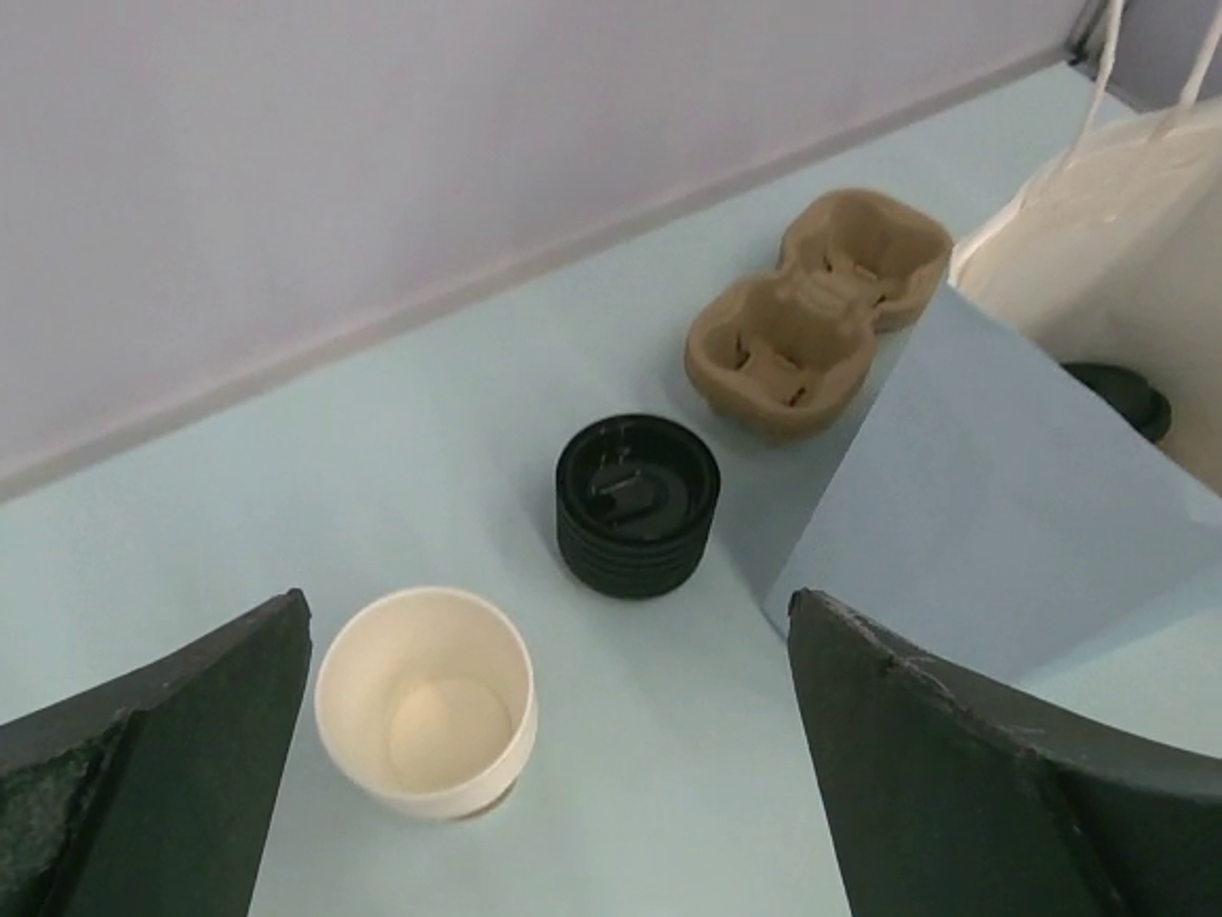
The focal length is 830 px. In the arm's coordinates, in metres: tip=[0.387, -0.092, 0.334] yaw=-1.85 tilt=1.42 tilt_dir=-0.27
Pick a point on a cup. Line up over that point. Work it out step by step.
Cup: at (424, 694)
Where the gripper would land: (568, 865)
Offset right in the image ≈ -0.071 m
Offset up in the image ≈ 0.073 m
Image right, in the arm's axes = (cos(yaw), sin(yaw)) = (cos(-1.85), sin(-1.85)) = (-0.276, -0.961)
Image up, in the arm's axes = (-sin(yaw), cos(yaw)) = (0.961, -0.276)
Move = offset right * image right + offset up * image up = -0.071 * (-0.276, -0.961) + 0.073 * (0.961, -0.276) = (0.090, 0.048) m
Target = tip + move = (0.387, -0.092) + (0.090, 0.048) = (0.477, -0.044) m
Distance to move = sqrt(0.090^2 + 0.048^2) = 0.102 m
Lined up to begin with (within 0.02 m)? 0.102 >= 0.02, so no
